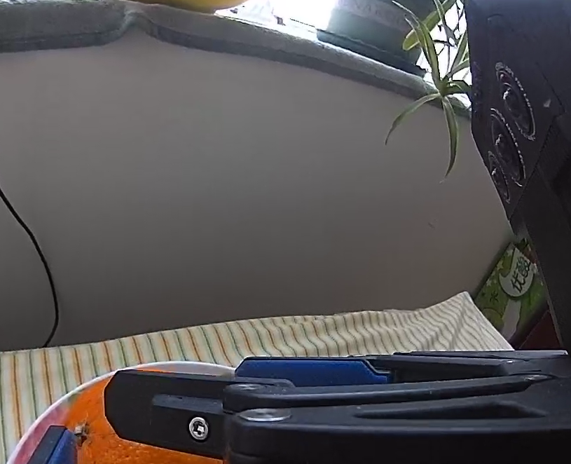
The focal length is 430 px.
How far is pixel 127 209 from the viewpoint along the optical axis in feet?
1.20

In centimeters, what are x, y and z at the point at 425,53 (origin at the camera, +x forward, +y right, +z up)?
(33.8, 12.6, 15.6)

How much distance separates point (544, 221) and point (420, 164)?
0.45 m

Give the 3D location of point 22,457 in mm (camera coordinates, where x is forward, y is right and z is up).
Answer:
(134, -106, -90)

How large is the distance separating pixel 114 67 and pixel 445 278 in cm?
61.5

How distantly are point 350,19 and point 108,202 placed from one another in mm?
345

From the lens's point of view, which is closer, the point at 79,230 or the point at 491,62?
the point at 491,62

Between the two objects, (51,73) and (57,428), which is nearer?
(57,428)

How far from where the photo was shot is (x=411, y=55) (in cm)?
46.6

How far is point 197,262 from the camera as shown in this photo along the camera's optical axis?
437 mm

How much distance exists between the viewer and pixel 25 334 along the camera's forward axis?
1.221 ft

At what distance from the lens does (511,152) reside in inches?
4.04

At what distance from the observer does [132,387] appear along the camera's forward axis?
0.09m

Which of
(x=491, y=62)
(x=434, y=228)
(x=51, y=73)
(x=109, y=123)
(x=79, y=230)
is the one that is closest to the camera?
(x=491, y=62)

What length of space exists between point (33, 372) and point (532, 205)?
0.24 metres

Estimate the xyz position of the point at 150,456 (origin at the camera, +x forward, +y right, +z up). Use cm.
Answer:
(11.7, -4.1, -7.0)

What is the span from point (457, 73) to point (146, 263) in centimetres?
34.1

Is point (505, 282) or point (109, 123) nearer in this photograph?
point (109, 123)

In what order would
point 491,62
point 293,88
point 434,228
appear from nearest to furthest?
point 491,62 < point 293,88 < point 434,228

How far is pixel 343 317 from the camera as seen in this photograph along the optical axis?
1.100 ft

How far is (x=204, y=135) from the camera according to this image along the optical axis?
36.3 cm

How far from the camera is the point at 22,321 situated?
36.2 centimetres

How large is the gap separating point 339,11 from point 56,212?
39.3cm
